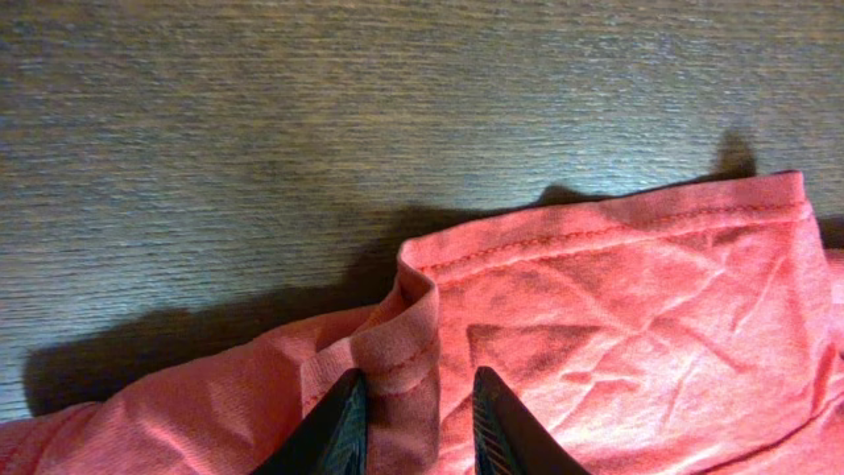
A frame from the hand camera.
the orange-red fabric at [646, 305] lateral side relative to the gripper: right
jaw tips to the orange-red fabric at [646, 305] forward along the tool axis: 3.5 centimetres
